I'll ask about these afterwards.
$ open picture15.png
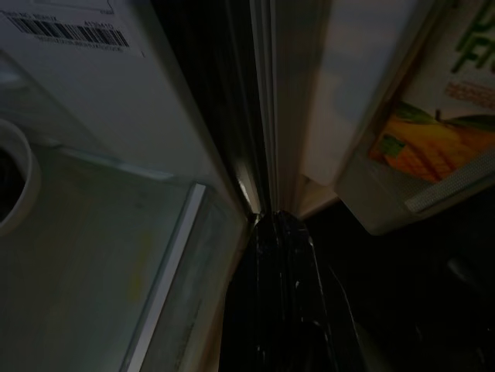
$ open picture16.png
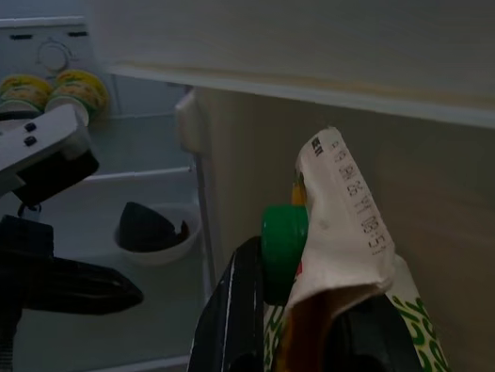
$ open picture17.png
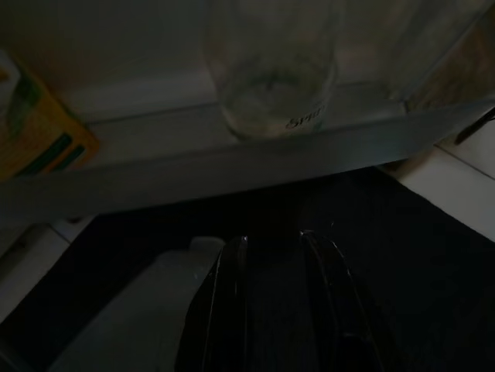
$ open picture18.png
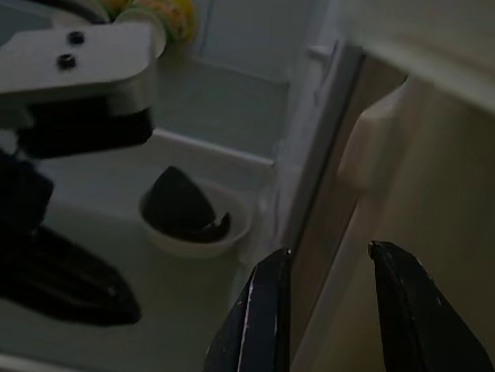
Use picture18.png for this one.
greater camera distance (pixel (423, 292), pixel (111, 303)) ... Pixel (111, 303)
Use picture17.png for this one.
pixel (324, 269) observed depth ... 83 millimeters
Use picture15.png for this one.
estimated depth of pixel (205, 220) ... 419 millimeters
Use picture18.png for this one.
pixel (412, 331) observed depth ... 75 millimeters
